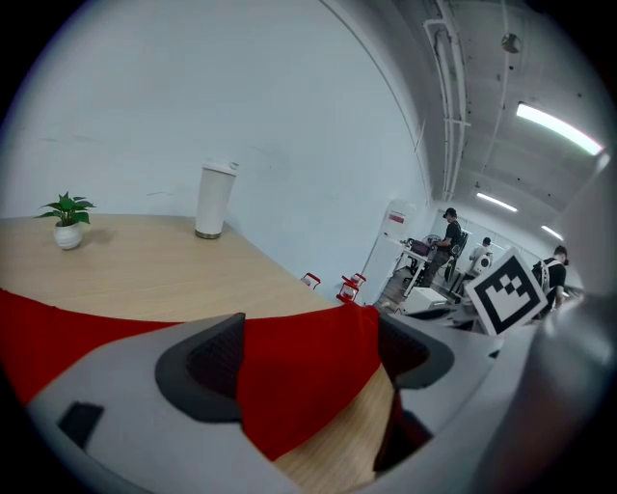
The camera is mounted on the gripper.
> Where along the depth axis is the spot at [276, 184], counting from the camera?
609 millimeters
> From the camera, how far is the spot at [416, 347]?
58 millimeters
> At what distance from the camera does the spot at [315, 343] appear?
151 millimeters
> How far away from the viewer does the spot at [381, 334] sit?
97 millimeters
